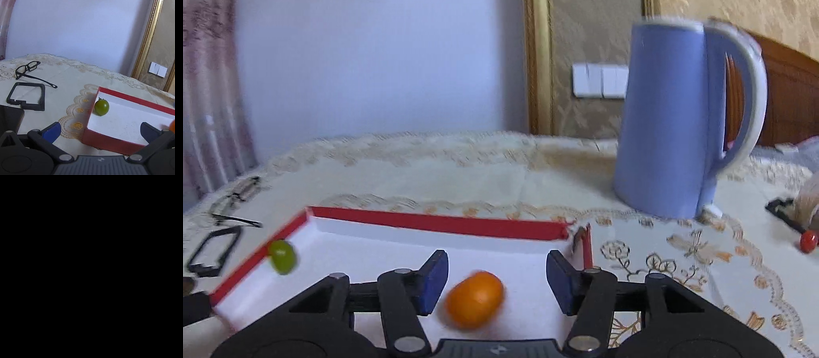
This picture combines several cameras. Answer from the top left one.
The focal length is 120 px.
Q: What width must the gripper clear to close on the green tomato at (x=101, y=107)?
A) 3 cm B) 7 cm C) 33 cm D) 15 cm
A: A
Q: please estimate depth for the green tomato at (x=101, y=107)
A) 26 cm B) 43 cm
A: A
